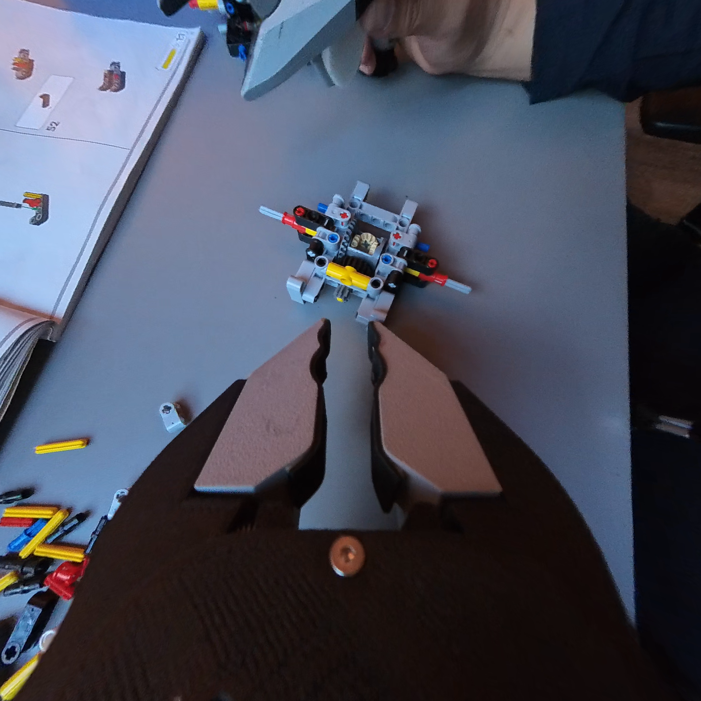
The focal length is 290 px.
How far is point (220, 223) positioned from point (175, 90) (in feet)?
0.409

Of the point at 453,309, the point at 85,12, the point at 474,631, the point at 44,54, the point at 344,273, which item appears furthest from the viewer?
the point at 85,12

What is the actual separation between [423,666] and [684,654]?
0.269 metres

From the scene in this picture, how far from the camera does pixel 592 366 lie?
6.77 inches

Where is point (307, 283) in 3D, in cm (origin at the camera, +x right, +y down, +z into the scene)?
(-2.4, -3.8, 16.7)

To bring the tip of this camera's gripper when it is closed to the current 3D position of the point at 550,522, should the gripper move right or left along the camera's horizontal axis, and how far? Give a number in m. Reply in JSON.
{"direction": "right", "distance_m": 0.040}

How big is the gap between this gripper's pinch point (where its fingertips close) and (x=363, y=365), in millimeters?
31

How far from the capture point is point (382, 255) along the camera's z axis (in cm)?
16.3

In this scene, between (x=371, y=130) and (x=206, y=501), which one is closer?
(x=206, y=501)

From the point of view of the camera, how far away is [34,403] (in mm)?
162

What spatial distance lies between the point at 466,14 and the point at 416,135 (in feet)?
0.216

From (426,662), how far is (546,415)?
0.522 ft

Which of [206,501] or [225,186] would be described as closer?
[206,501]

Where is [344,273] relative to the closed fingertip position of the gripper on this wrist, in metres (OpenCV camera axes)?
(-0.003, -0.027, 0.007)

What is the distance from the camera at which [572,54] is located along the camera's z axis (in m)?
0.205

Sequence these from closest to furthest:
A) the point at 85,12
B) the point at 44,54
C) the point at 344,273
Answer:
the point at 344,273, the point at 44,54, the point at 85,12

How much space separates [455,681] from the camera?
3.8 centimetres

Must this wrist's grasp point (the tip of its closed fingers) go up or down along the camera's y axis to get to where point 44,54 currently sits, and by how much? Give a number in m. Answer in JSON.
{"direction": "up", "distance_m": 0.218}

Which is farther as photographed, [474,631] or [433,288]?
[433,288]

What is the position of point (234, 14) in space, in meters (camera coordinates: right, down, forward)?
(-0.087, -0.254, 0.222)

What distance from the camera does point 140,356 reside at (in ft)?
0.559

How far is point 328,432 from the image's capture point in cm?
16.0

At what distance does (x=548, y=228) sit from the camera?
0.198 m

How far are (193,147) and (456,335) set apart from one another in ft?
0.751

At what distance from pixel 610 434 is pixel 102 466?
273 millimetres

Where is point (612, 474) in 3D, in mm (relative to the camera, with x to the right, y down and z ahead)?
(138, 65, 155)

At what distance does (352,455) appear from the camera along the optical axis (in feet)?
0.515
